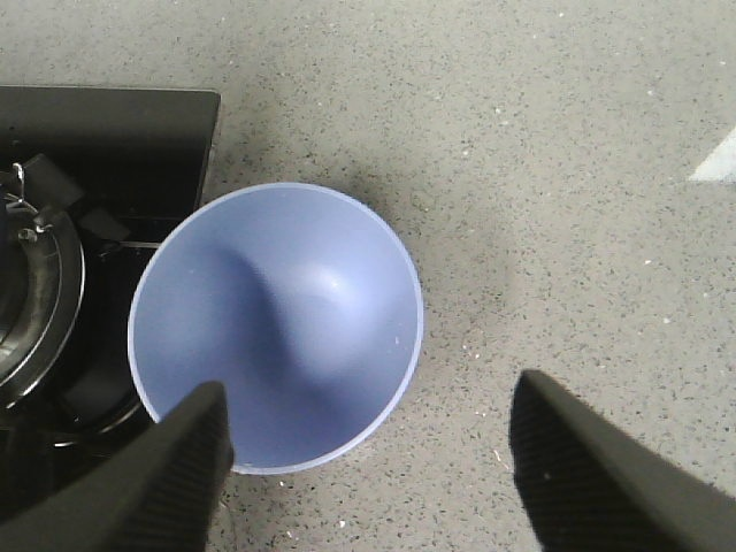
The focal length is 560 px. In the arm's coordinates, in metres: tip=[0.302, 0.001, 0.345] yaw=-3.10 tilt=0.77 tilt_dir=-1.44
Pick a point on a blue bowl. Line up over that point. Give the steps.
Blue bowl: pixel (282, 293)
Going straight down, the gripper lands at: (411, 473)
Gap right in the picture: about -0.074 m
Gap up in the picture: about 0.106 m
Picture right, in the arm's axes = (cos(yaw), sin(yaw)) = (cos(-3.10), sin(-3.10)) = (-0.999, -0.042)
Picture up, in the arm's axes = (-sin(yaw), cos(yaw)) = (0.042, -0.999)
Move = gap right * picture right + gap up * picture up = -0.074 * (-0.999, -0.042) + 0.106 * (0.042, -0.999) = (0.078, -0.103) m
Target = tip + move = (0.302, 0.001) + (0.078, -0.103) = (0.380, -0.102) m
Length of the move = sqrt(0.078^2 + (-0.103)^2) = 0.129 m
Lined up before the move (within 0.02 m)? 0.129 >= 0.02, so no
